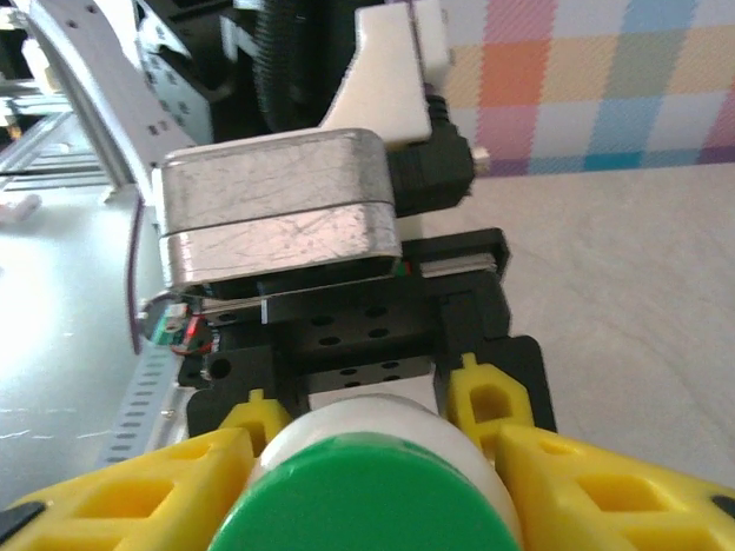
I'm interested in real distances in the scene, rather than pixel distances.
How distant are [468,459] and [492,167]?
716 mm

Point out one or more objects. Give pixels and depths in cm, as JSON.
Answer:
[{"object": "green cap", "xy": [370, 512], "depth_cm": 5.8}]

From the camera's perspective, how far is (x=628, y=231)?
1.834 feet

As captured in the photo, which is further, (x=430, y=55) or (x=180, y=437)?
(x=180, y=437)

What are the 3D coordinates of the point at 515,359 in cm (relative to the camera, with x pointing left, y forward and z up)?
(-3.9, 12.3, -2.2)

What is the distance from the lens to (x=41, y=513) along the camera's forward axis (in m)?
0.061

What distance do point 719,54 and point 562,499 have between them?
784 mm

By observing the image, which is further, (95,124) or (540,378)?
(95,124)

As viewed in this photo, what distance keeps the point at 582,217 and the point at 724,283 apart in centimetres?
16.6

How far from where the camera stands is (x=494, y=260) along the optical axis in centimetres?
14.4

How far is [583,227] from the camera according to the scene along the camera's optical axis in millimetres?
569

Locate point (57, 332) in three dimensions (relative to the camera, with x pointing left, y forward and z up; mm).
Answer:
(344, 506, -63)

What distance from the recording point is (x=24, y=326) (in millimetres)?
515

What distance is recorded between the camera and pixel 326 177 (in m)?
0.076

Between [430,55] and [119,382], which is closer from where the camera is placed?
[430,55]

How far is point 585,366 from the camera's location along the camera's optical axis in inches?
16.67

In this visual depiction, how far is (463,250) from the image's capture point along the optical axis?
14.2 centimetres

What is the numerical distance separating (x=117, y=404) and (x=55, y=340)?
5.17 inches
